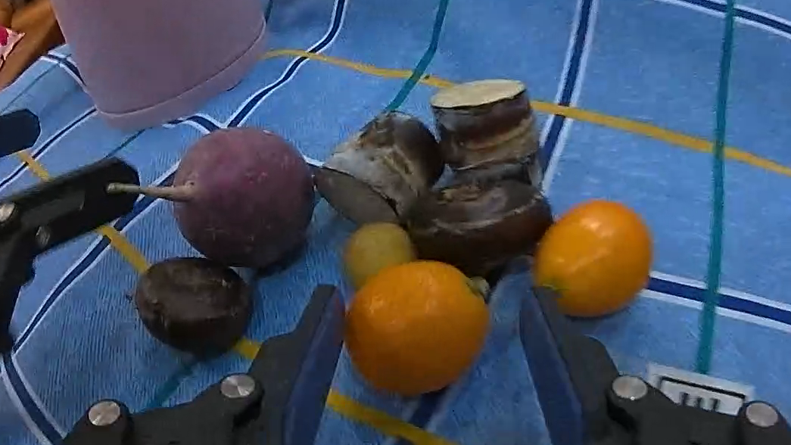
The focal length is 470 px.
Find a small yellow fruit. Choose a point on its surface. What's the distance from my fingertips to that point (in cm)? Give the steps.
Where the fingertips would meet: pixel (432, 305), depth ≈ 12.9 cm
Small yellow fruit: pixel (375, 245), depth ≈ 14.6 cm
Ahead = object depth − fingertip depth = 14.6 − 12.9 = 1.7 cm
Right of the fingertips ≈ -1.8 cm
Down from the fingertips ≈ -1.5 cm
Distance = √(ahead² + right² + down²) = √(1.7² + (-1.8)² + (-1.5)²) = 2.9 cm
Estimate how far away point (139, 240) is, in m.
0.175
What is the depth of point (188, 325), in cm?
12.7
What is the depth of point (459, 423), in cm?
11.9
